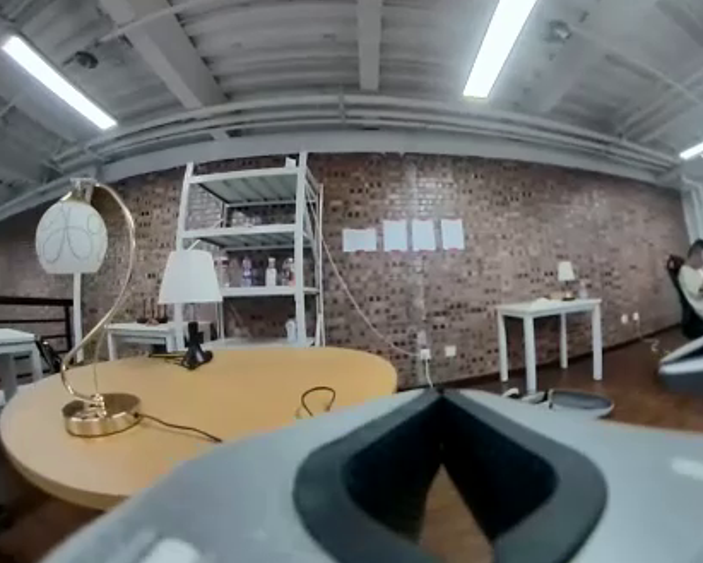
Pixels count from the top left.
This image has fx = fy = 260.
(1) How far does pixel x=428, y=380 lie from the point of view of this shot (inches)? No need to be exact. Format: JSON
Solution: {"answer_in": 79}
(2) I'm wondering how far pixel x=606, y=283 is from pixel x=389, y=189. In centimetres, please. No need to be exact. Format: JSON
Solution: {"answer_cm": 251}
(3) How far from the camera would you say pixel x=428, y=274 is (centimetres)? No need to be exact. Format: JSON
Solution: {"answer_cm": 206}
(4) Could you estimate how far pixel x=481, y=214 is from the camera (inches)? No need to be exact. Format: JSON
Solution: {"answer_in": 80}
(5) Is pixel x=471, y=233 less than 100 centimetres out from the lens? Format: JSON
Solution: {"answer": false}
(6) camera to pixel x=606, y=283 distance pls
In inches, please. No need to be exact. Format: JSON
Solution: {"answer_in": 73}
